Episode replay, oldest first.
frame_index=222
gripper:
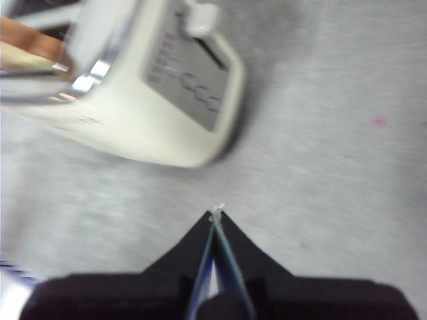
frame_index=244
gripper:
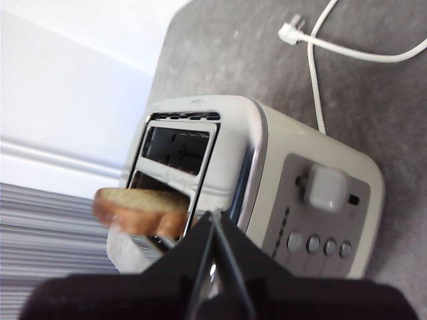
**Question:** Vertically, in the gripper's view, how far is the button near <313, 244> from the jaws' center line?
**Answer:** 2.8 inches down relative to the gripper axis.

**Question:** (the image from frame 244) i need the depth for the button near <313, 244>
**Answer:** Estimated at 9.0 inches.

